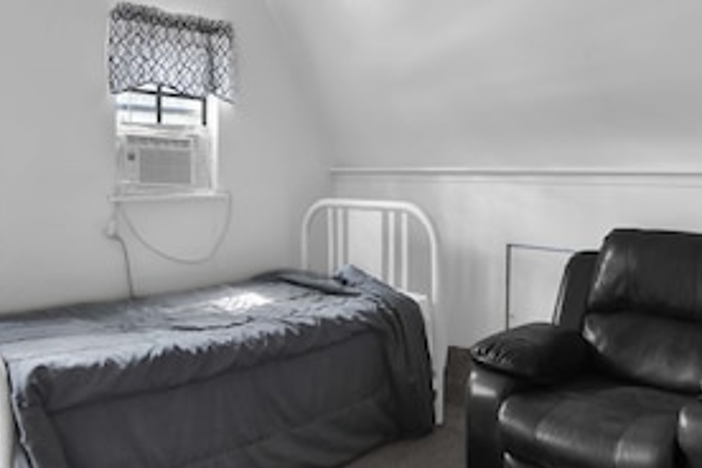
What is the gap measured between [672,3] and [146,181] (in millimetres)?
2548

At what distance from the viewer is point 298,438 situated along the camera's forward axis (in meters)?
2.97

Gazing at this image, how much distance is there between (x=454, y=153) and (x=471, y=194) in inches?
10.2

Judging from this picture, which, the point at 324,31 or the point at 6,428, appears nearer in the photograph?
the point at 6,428

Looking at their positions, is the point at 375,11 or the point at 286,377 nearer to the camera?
the point at 286,377

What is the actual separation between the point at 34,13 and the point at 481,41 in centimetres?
213

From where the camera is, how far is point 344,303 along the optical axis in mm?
3430

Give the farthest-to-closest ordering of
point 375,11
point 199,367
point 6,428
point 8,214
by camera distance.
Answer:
point 375,11, point 8,214, point 199,367, point 6,428

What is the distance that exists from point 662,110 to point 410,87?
130cm

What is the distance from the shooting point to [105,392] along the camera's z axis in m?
2.35

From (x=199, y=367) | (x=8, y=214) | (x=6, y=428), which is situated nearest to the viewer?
(x=6, y=428)

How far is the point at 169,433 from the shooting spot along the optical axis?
254cm

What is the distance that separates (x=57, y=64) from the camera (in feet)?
10.9

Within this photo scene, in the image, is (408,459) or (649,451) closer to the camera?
(649,451)

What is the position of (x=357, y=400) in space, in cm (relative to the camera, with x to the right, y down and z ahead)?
(2, 72, 324)

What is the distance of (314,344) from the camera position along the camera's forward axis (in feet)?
9.99

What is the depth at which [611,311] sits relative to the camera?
307 centimetres

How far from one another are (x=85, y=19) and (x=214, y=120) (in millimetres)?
916

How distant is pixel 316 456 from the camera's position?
9.97 ft

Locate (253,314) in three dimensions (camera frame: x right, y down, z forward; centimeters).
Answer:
(-44, 35, 322)

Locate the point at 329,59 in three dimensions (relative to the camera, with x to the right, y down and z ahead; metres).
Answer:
(-0.14, -1.04, 4.27)

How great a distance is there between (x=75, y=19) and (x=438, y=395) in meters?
2.57

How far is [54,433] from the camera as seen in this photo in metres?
2.21
